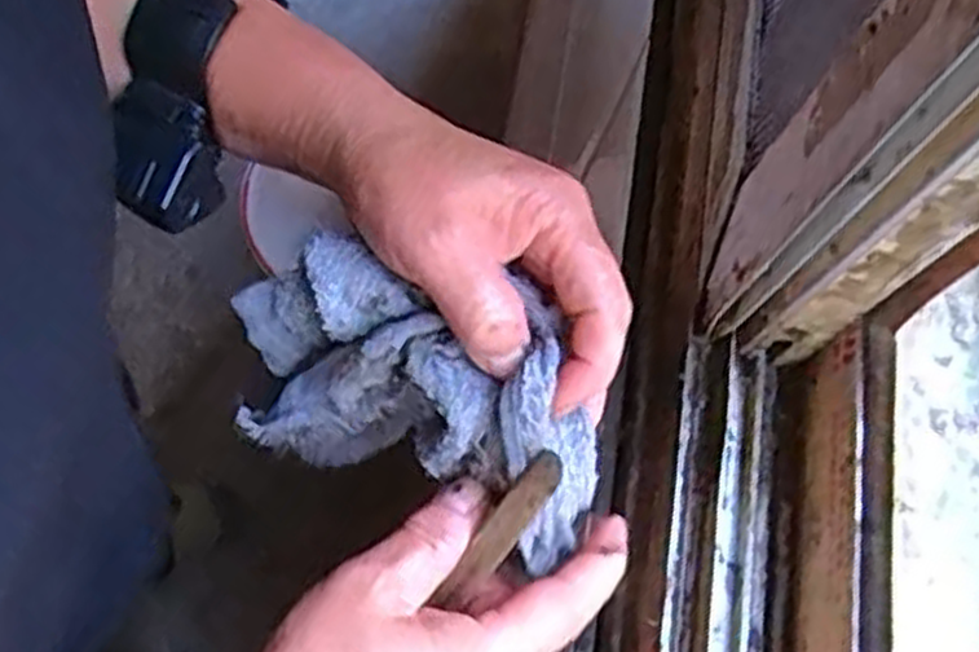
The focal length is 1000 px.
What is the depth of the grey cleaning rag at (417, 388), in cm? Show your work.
Edge pixels: (231, 297), (598, 474)
Real span ≈ 14.2 cm
Span in the image = √((598 - 231)² + (474 - 297)²) = 407 px
Depth = focal length · real span / span in the image = 1000 · 14.2 / 407 = 34.9 cm
